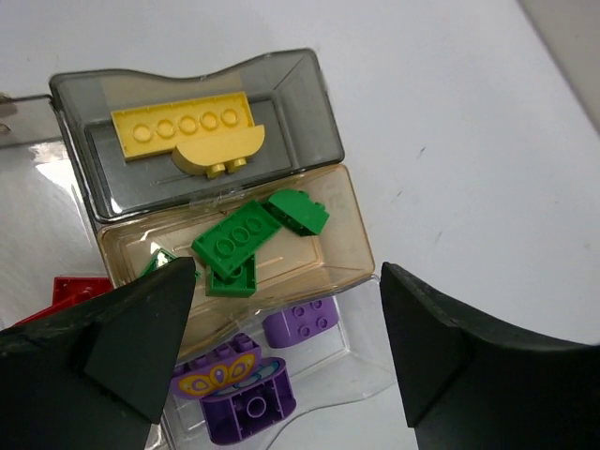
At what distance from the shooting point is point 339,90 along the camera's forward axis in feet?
1.09

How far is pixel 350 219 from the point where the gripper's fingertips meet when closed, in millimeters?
118

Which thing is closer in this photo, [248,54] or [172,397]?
[172,397]

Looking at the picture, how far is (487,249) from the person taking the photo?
0.40 meters

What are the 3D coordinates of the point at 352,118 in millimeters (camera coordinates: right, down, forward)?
(49, -101, 338)

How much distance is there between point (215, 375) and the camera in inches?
9.25

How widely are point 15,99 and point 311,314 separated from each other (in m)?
0.22

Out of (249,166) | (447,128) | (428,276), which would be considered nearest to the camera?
(249,166)

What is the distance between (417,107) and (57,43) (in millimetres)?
310

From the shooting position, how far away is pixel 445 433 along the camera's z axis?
8.1 cm

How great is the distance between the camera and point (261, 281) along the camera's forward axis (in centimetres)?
28.8

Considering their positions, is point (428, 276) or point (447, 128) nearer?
point (428, 276)

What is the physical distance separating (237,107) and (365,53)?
153 millimetres

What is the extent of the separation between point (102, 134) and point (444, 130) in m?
0.32

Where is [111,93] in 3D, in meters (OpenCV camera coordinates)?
(-0.111, -0.079, 0.214)

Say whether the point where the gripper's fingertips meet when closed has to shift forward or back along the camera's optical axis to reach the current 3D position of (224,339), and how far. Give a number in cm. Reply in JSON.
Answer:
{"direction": "forward", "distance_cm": 7.3}

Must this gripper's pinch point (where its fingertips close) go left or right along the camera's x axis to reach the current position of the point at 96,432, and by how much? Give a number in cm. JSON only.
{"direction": "left", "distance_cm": 3.9}

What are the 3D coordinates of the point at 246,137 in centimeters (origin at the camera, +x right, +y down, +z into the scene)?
(-3.8, -6.3, 25.7)

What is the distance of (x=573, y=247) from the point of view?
1.542 feet

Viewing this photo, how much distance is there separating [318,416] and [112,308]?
10.19 inches

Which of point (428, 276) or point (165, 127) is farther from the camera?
point (428, 276)

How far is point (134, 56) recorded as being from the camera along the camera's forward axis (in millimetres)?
262

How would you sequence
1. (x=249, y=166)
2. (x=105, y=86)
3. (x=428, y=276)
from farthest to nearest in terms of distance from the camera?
(x=428, y=276), (x=249, y=166), (x=105, y=86)

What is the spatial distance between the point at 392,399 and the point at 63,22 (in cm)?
39.3

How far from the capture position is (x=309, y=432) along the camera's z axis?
0.980ft

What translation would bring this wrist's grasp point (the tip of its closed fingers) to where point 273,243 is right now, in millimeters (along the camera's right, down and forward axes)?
(-15, -5, 146)

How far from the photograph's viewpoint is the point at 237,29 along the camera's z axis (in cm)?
29.6
